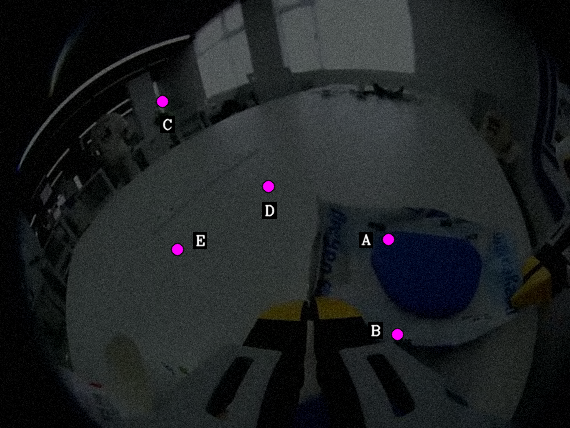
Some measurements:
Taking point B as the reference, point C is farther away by three hundred twenty-seven centimetres.
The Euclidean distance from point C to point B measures six hundred twenty centimetres.
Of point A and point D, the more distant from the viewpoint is point D.
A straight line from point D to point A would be twenty centimetres long.
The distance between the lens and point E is twenty-two centimetres.
